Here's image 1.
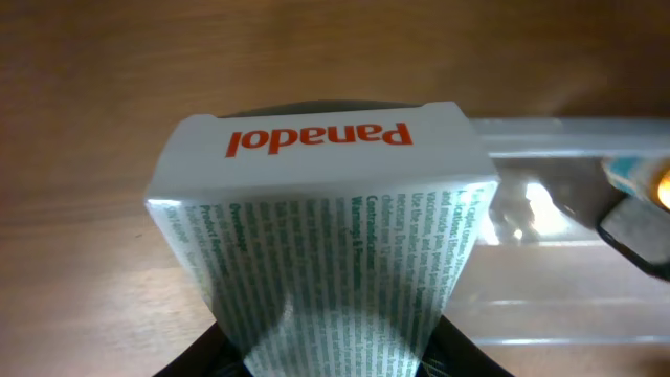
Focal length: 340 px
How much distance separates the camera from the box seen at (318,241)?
Approximately 5.4 cm.
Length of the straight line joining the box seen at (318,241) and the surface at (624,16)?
Approximately 29.3 cm.
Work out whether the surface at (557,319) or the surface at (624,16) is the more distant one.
The surface at (557,319).
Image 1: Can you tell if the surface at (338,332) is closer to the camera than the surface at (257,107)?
Yes.
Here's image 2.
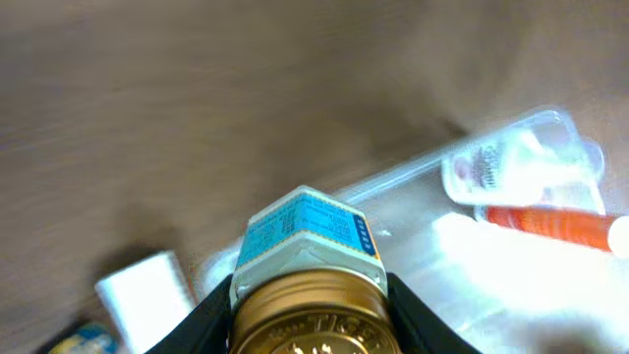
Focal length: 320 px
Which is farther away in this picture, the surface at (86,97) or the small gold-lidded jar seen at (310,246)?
The surface at (86,97).
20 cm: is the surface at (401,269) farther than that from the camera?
Yes.
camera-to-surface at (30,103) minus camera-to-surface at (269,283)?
Approximately 21.3 cm.
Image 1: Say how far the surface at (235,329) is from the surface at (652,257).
Approximately 29.2 cm.
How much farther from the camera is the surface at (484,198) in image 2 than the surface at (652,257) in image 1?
5.3 cm.
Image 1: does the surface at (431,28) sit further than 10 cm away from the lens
Yes.
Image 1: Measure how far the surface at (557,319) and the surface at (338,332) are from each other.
Approximately 36.9 cm.
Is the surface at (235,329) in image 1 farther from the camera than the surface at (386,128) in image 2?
No.
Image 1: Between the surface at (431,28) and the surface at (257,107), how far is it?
Approximately 13.4 cm.
